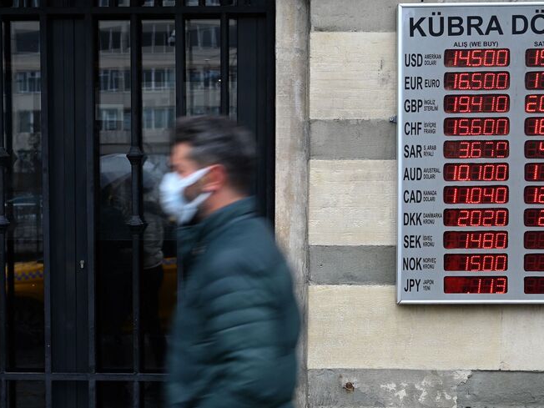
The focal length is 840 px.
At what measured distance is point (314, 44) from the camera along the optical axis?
202 inches

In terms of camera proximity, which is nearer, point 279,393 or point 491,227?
point 279,393

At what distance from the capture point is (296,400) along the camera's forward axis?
538 centimetres

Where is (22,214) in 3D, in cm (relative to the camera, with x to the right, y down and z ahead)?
(-167, 7, 569)

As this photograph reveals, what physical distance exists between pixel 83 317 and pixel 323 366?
1678mm

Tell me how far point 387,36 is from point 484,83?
0.65m

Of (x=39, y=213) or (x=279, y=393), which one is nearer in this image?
(x=279, y=393)

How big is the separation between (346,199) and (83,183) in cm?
179

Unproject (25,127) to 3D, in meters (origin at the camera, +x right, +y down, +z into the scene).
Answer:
(-1.65, -0.51, 5.70)

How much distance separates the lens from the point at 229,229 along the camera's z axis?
261 cm

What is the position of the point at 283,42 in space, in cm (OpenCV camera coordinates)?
(7, -102, 527)

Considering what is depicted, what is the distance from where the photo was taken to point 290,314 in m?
2.61

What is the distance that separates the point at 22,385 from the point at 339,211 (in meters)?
2.50

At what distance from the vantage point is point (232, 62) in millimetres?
5574

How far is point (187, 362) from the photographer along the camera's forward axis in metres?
2.63

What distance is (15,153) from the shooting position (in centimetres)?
570

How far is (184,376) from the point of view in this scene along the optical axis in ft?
8.64

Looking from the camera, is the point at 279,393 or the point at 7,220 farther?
the point at 7,220

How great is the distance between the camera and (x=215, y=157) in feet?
8.78

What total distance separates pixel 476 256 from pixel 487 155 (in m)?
0.61

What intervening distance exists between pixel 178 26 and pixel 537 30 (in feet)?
7.39
